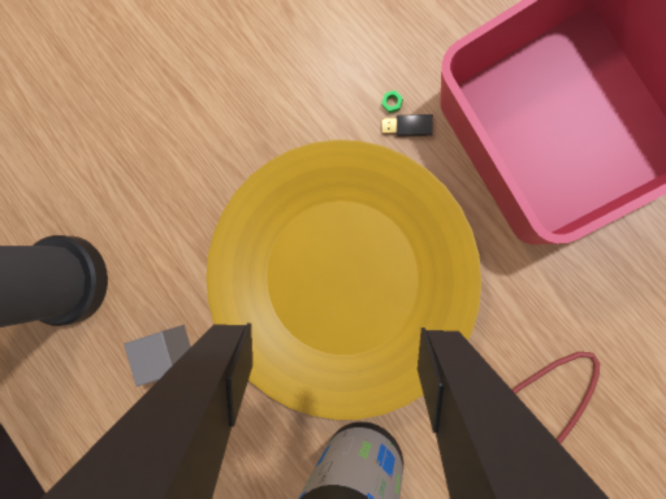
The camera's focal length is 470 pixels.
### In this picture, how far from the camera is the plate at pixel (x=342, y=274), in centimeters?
41.8 cm, roughly.

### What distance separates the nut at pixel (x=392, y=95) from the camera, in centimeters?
Depth: 40.7 cm.

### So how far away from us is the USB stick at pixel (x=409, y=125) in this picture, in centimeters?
I'd say 40.2 cm.

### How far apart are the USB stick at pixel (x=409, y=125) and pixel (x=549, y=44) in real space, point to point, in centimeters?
Somewhere around 12.8 cm.

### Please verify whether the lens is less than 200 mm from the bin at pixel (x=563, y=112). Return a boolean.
false

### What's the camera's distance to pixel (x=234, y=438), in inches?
Close to 17.4 in.

